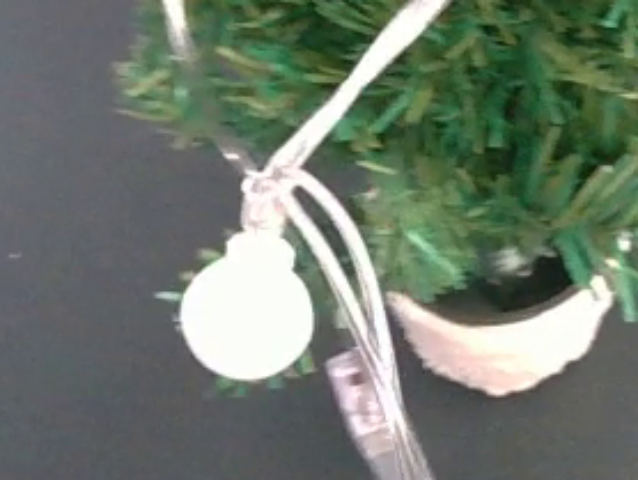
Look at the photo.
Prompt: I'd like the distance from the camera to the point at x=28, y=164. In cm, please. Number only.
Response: 51.4

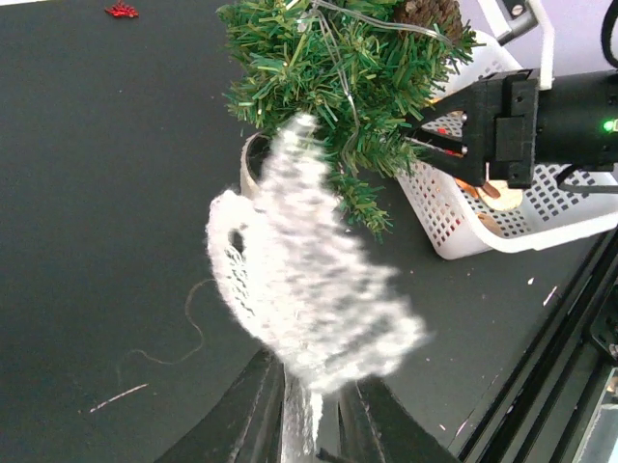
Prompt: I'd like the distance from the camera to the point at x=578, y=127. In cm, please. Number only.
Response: 22.5

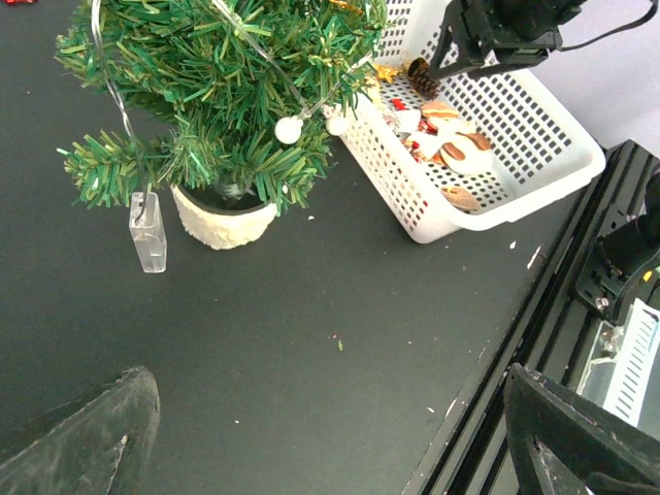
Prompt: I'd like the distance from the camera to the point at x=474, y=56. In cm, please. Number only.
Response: 38.0

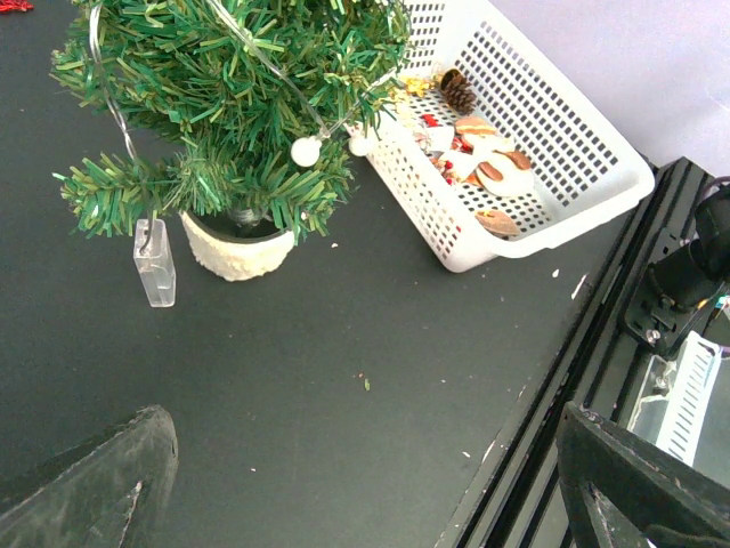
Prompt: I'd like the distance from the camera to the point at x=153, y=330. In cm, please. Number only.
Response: 34.6

